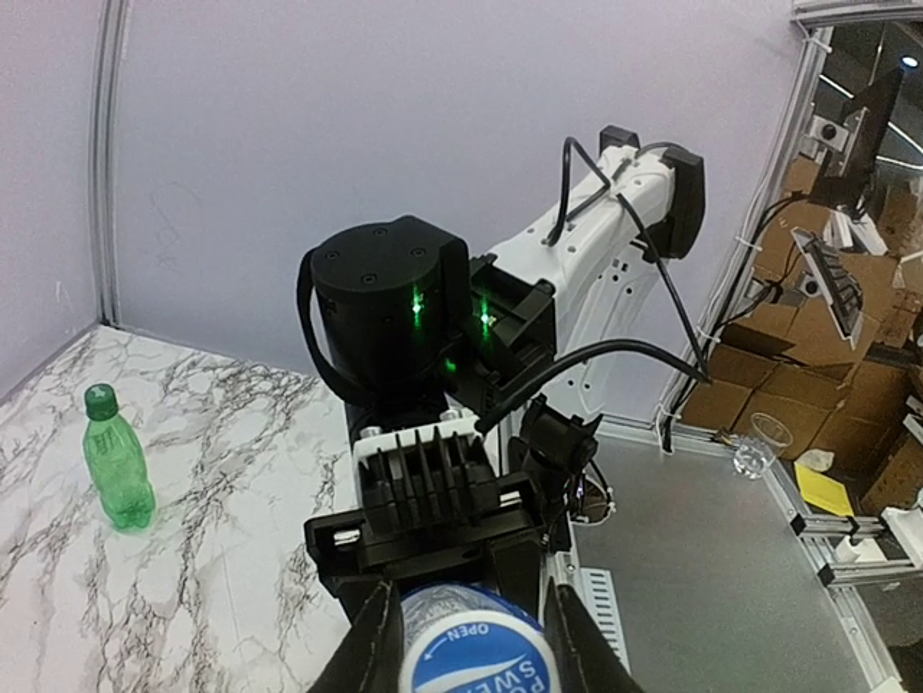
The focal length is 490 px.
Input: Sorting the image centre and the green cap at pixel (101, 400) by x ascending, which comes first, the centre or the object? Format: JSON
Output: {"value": "the object"}
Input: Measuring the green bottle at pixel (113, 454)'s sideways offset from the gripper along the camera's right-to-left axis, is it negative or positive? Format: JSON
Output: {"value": "positive"}
